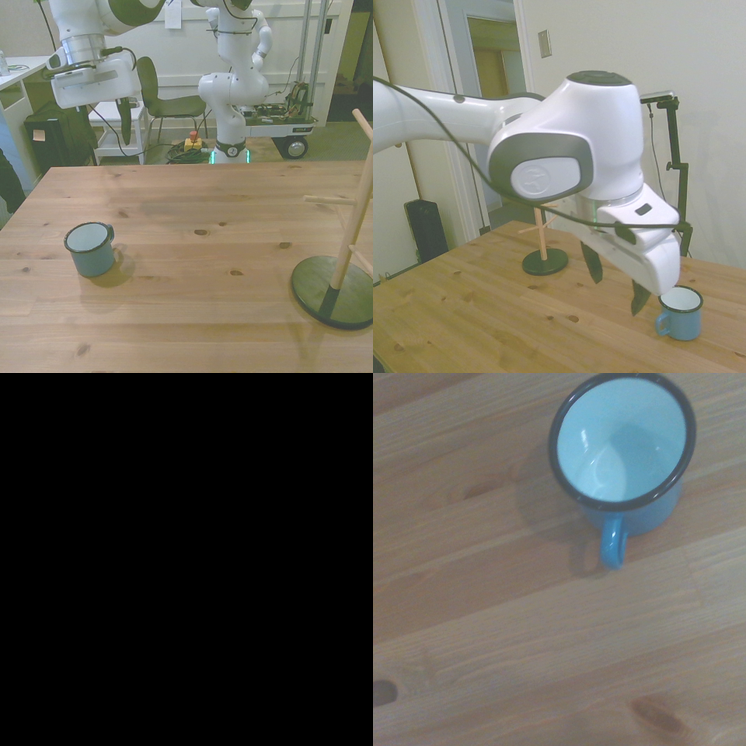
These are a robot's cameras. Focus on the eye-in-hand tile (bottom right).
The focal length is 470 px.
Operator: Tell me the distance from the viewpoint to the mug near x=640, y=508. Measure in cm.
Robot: About 29.2 cm
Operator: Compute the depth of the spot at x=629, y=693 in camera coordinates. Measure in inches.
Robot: About 13.4 in
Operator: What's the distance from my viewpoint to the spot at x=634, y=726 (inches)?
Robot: About 13.2 in
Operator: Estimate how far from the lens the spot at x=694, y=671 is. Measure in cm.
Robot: About 33.2 cm
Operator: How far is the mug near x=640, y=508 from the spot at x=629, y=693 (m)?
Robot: About 0.137 m
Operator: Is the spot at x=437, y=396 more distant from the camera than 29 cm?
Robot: Yes
